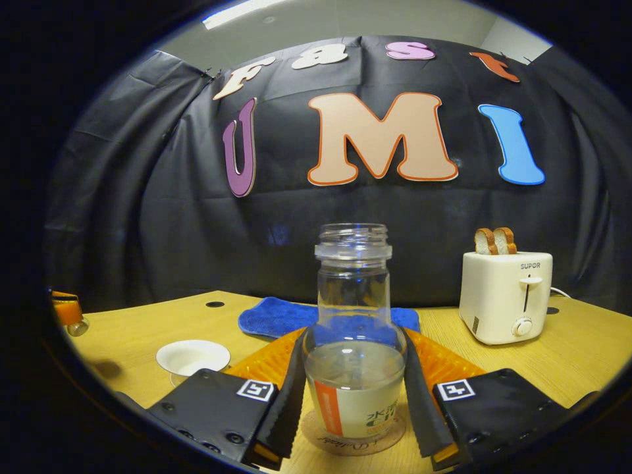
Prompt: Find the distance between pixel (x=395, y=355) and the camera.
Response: 9.0 centimeters

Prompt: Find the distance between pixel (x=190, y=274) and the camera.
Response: 68.0 centimeters

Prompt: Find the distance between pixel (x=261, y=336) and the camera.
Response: 35.4 centimeters

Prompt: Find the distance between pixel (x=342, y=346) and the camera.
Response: 9.2 centimeters

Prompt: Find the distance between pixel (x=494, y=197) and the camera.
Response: 35.7 centimeters

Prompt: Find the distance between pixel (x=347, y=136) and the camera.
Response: 46.3 centimeters

